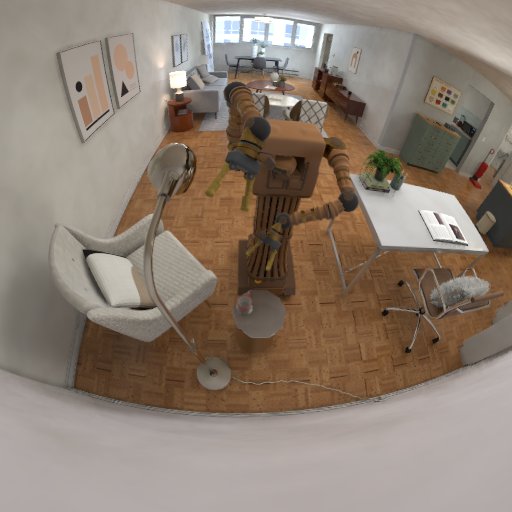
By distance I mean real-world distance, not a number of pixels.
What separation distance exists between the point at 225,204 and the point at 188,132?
81.44 inches

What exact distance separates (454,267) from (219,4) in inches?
252.81

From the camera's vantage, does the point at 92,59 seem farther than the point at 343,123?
No

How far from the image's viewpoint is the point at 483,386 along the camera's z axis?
1.251 feet

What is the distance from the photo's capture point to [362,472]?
17.6 cm

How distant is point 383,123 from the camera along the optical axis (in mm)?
3475

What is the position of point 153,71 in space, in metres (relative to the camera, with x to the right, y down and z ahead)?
(-1.514, -2.726, 2.488)

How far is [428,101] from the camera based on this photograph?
9.094 feet

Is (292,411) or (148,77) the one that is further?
(148,77)

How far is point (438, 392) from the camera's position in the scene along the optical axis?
0.687 metres

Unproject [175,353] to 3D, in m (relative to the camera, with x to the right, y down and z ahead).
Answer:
(-0.602, 0.729, 1.587)

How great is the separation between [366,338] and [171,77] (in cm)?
432.8

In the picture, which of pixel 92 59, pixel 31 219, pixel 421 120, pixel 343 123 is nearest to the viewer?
pixel 31 219

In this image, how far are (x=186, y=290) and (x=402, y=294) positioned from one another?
6.551 ft

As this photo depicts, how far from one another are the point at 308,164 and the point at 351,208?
0.981ft

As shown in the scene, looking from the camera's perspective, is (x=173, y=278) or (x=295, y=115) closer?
(x=173, y=278)

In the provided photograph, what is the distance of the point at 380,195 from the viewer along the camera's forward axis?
64.61 inches

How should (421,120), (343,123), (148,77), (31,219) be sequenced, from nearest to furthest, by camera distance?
(31,219)
(148,77)
(421,120)
(343,123)

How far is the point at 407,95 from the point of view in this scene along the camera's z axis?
2796 millimetres

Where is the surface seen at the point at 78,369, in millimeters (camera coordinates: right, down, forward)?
(-1449, 927, 1377)

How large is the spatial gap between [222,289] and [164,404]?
40.84 inches

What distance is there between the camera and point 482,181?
4.159 metres

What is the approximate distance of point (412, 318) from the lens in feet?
6.078
